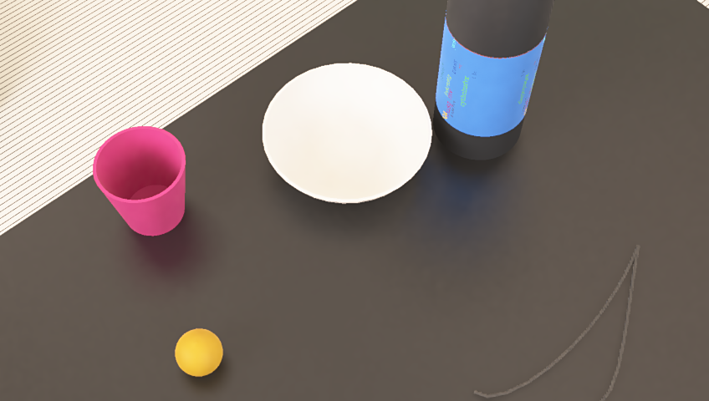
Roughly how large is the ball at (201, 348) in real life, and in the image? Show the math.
Real size ≈ 3.8 cm
Endpoints: (182, 369), (215, 335)
Size in the image = √((215 - 182)² + (369 - 335)²) = 47 px
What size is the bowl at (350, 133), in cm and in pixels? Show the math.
Real size ≈ 15.9 cm
Endpoints: (262, 133), (431, 133)
Size in the image = 431 - 262 = 169 px
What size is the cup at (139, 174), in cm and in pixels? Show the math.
Real size ≈ 9.7 cm
Endpoints: (139, 126), (139, 232)
Size in the image = 232 - 126 = 106 px
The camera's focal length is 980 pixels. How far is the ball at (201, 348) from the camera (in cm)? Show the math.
Depth = focal length · real size / size in the image = 980 · 3.8 / 47 = 79.2 cm
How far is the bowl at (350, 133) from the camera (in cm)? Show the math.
Depth = focal length · real size / size in the image = 980 · 15.9 / 169 = 92.2 cm
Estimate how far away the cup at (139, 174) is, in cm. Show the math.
Depth = focal length · real size / size in the image = 980 · 9.7 / 106 = 89.7 cm
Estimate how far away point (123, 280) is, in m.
0.885
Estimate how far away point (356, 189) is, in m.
0.928
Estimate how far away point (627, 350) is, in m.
0.851
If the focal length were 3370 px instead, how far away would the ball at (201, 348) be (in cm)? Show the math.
Depth = focal length · real size / size in the image = 3370 · 3.8 / 47 = 272.5 cm
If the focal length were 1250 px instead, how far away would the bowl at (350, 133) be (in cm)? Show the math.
Depth = focal length · real size / size in the image = 1250 · 15.9 / 169 = 117.6 cm
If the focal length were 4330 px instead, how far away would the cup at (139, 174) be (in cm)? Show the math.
Depth = focal length · real size / size in the image = 4330 · 9.7 / 106 = 396.2 cm
